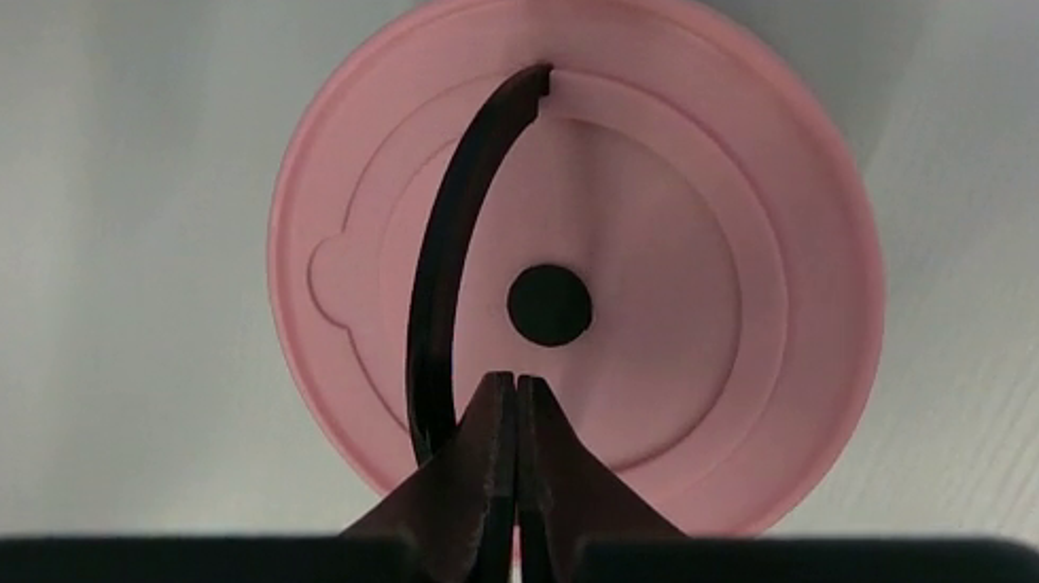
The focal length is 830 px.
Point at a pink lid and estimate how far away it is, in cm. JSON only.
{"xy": [679, 172], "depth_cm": 14.4}
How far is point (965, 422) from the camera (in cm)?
22.0
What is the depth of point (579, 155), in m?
0.149
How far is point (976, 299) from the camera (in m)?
0.210
